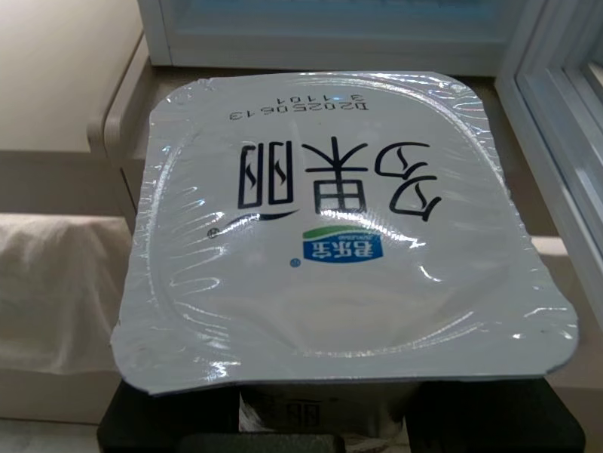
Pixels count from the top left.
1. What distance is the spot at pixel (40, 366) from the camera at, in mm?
817
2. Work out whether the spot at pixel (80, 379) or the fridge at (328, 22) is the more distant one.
spot at pixel (80, 379)
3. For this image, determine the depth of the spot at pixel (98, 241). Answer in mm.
735
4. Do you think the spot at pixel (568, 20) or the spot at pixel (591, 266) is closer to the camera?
spot at pixel (591, 266)
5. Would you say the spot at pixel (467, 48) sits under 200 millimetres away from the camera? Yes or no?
No.
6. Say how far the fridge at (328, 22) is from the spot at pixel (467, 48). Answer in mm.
134
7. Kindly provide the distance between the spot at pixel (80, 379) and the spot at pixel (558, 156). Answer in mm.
852
